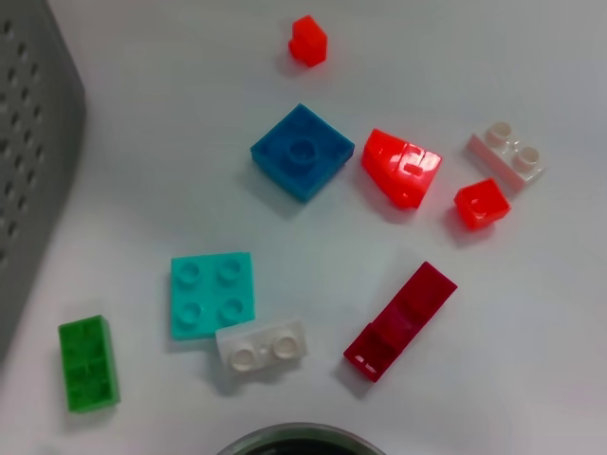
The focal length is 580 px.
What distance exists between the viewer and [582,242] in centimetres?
24.0

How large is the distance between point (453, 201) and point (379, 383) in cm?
8.4

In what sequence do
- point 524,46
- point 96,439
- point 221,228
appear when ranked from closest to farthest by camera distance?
point 96,439 < point 221,228 < point 524,46

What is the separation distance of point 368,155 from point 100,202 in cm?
11.4

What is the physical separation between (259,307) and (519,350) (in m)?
0.10

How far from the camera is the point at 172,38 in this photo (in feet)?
0.91

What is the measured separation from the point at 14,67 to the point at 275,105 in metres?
0.11

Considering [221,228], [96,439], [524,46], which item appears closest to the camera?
[96,439]

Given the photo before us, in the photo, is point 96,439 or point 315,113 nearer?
point 96,439

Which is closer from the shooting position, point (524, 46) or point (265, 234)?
point (265, 234)

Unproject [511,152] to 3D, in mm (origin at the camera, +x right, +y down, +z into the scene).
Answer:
(91, -34, 247)

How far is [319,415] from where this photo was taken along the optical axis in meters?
0.21

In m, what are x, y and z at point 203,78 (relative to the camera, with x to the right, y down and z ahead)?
(-0.044, -0.071, 0.269)

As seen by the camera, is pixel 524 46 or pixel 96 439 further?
pixel 524 46

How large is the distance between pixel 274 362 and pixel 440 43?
0.565 ft

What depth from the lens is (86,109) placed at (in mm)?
247

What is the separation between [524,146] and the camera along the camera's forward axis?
246mm

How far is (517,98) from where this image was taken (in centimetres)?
26.8

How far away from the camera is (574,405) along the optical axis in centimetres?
21.4

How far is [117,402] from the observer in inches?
8.04

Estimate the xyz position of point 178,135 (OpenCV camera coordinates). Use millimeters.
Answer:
(-53, -43, 257)

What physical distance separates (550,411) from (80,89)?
0.22 m

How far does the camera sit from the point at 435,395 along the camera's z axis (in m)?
0.21
